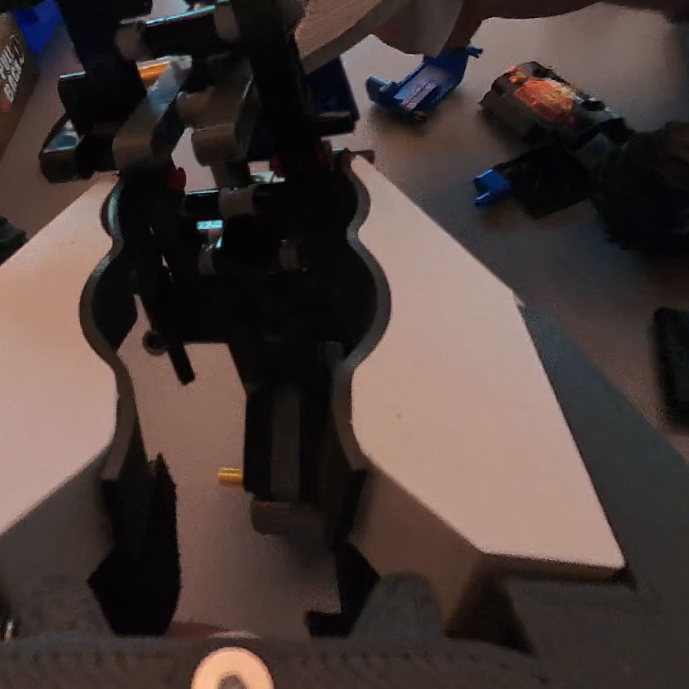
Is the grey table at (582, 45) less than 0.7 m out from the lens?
Yes
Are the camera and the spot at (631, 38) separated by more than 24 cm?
Yes
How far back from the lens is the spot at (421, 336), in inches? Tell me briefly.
The spot at (421, 336) lies at roughly 3.6 in from the camera.
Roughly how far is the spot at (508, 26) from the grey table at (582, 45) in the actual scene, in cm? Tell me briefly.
Straight-line distance, the spot at (508, 26) to the grey table at (582, 45): 3.9 cm.
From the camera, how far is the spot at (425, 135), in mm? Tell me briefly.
Relative to the camera, the spot at (425, 135) sits at a depth of 309 mm.
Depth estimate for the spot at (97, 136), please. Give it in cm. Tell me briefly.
The range from the camera to the spot at (97, 136) is 11.8 cm.
